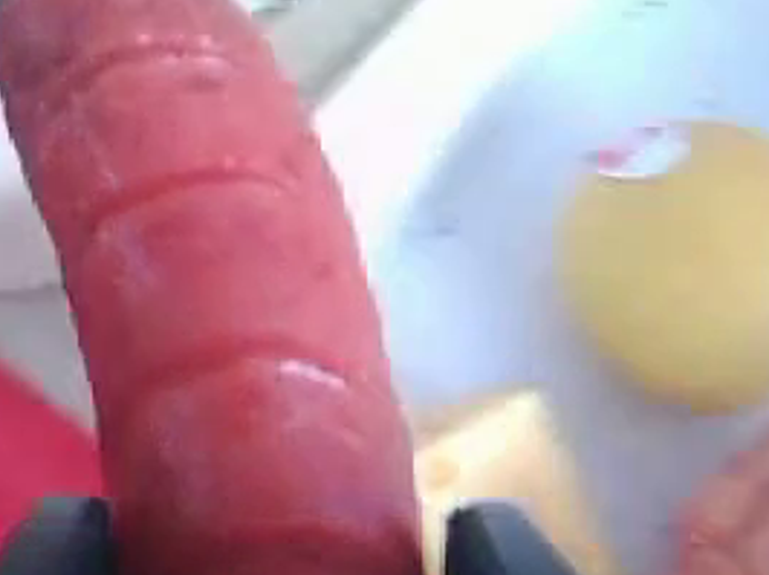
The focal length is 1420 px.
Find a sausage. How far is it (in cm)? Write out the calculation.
Pixel: (232, 527)
Edges: (103, 466), (399, 415)
Size in the image = √((399 − 103)² + (466 − 415)²) = 300 px
Real size ≈ 2.3 cm
Distance from the camera = focal length × real size / size in the image = 1420 × 2.3 / 300 = 10.9 cm
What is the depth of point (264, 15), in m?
0.286
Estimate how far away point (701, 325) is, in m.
0.269
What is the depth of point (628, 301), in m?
0.270
